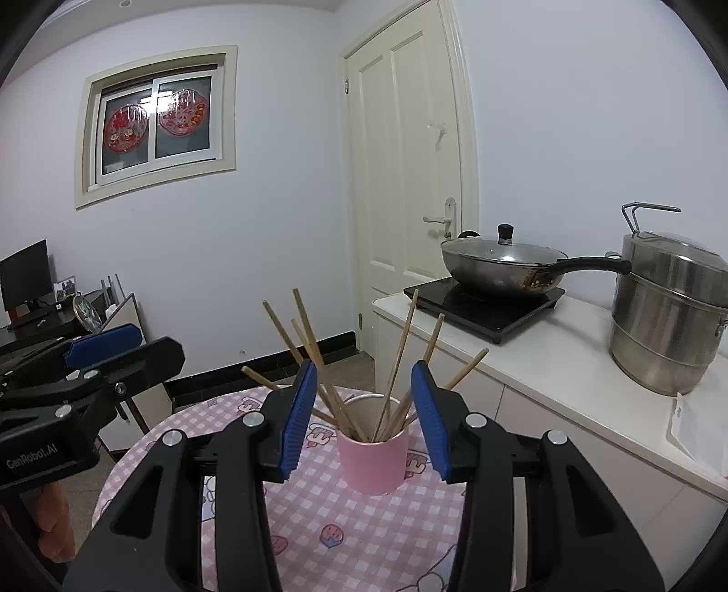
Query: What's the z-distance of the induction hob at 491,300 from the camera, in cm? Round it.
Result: 58 cm.
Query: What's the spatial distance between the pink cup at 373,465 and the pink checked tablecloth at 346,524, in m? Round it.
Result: 0.09 m.
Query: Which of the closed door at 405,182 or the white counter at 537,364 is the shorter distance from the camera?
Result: The white counter.
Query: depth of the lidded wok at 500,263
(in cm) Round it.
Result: 49 cm.
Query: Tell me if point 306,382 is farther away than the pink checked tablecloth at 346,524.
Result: No.
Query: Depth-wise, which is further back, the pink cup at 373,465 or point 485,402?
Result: Point 485,402.
